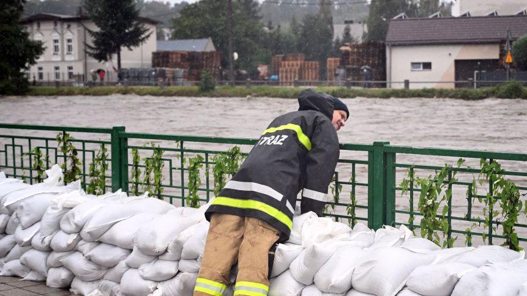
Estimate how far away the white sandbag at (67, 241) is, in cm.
556.2
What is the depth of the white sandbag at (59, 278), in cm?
561.3
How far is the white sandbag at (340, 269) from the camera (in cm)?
416.4
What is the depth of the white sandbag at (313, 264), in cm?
428.1
